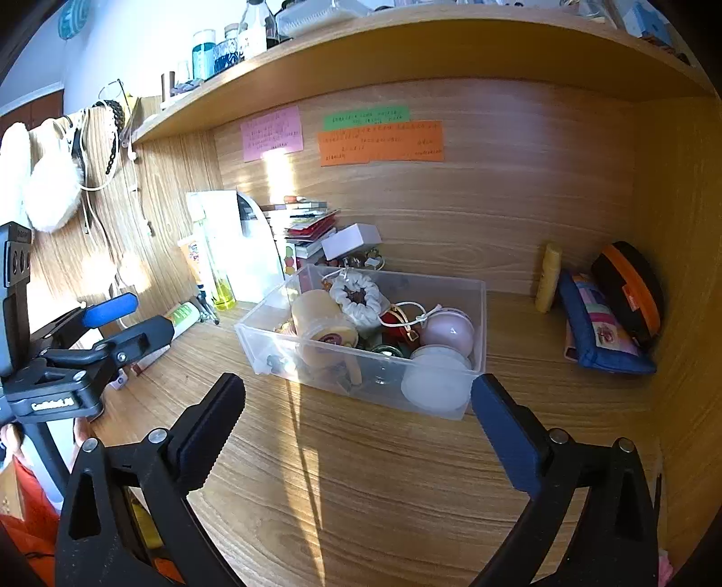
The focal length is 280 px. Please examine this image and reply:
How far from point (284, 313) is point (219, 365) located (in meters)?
0.121

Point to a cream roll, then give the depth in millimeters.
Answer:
[323,327], 274 millimeters

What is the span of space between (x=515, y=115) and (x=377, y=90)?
0.207 meters

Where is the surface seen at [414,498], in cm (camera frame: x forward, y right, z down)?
(18.2, 4.7, 16.2)

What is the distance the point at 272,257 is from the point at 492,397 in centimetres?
39.2

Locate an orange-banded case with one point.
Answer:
[632,289]

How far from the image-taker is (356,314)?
0.290 meters

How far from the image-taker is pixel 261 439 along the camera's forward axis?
24.7cm

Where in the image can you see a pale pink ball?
(446,329)

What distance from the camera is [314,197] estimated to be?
18.89 inches

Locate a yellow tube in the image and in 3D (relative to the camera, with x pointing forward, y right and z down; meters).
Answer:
(548, 284), at (0.337, 0.278, -0.023)

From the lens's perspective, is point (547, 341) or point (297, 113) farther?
point (297, 113)

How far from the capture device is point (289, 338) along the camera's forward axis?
268mm

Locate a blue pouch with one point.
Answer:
(600, 325)

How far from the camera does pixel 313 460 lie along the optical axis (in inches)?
8.85

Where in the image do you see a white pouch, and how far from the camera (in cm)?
(358, 297), 30.6 cm

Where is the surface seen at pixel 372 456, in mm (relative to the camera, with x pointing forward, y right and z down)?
(224, 14, 142)

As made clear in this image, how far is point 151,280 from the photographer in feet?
1.371

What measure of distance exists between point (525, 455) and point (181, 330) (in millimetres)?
505

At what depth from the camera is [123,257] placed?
1.165 feet

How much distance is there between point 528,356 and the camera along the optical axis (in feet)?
0.978

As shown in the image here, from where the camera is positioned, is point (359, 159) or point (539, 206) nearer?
point (539, 206)

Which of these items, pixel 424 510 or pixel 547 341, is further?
pixel 547 341
